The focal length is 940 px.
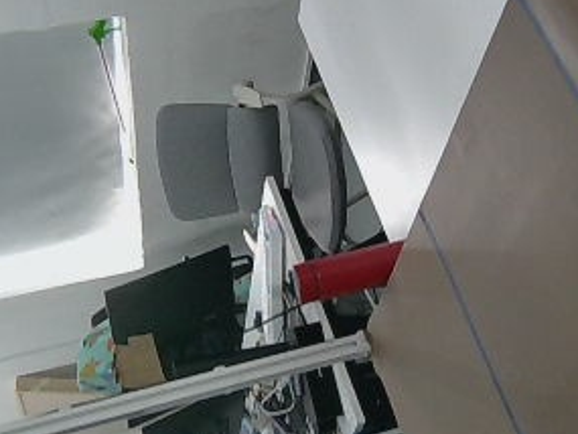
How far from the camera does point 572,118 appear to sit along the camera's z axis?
2.769ft

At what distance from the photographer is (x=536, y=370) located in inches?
39.27

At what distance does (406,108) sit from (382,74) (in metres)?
0.103

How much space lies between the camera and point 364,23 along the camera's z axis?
1559mm

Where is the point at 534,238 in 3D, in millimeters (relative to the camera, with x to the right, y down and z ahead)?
(252, 22, 951)

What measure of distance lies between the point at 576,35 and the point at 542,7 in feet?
0.190

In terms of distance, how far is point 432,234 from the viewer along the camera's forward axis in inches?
46.92

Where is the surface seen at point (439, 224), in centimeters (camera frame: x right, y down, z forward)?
(18.8, 0.9, 116.7)

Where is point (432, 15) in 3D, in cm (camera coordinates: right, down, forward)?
(20.2, -28.2, 130.7)

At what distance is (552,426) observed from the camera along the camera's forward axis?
3.231ft

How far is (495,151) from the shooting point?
3.262 ft

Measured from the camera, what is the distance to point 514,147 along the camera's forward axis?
955 mm

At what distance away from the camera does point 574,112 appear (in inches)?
33.00

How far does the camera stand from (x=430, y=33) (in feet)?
4.346
